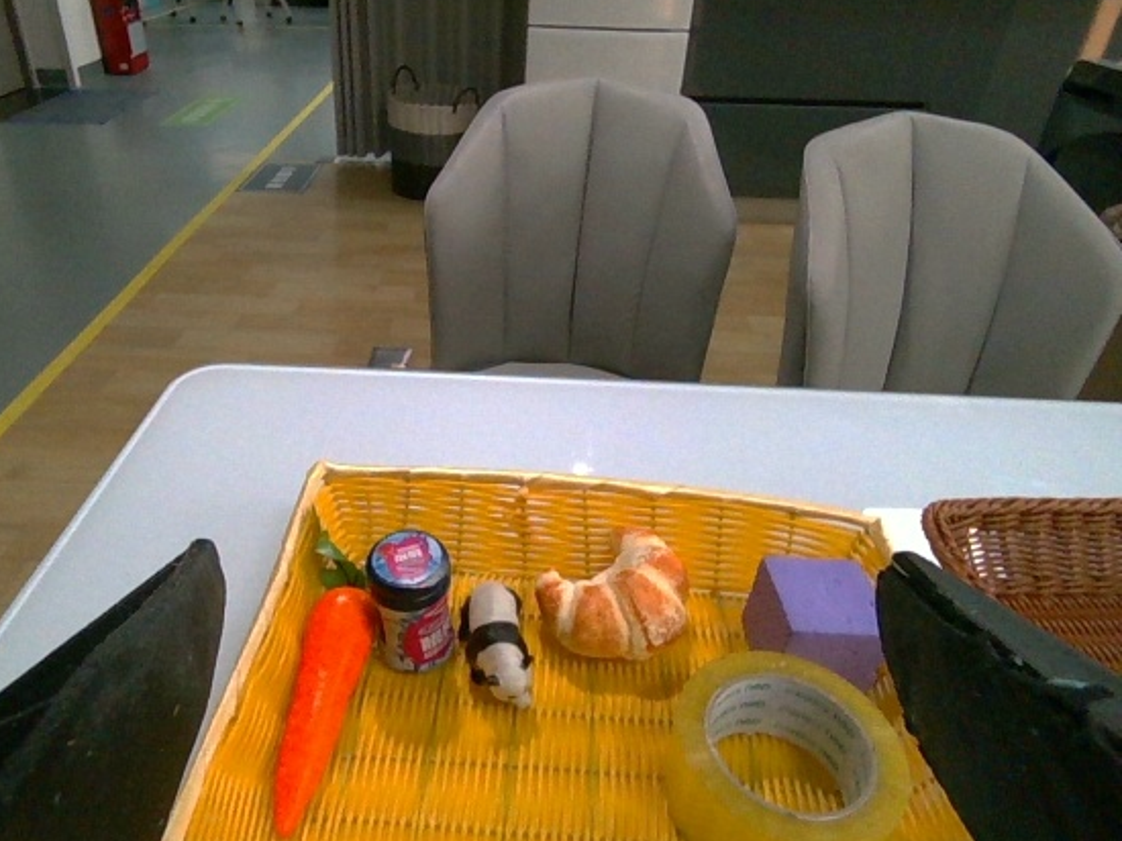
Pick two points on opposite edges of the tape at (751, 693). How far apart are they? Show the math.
Physical size: about 11.4 cm
Edge pixels: (666, 766), (906, 766)
Size in pixels = 906 - 666 = 240 px
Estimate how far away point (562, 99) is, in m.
1.017
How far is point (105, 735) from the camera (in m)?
0.073
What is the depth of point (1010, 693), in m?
0.077
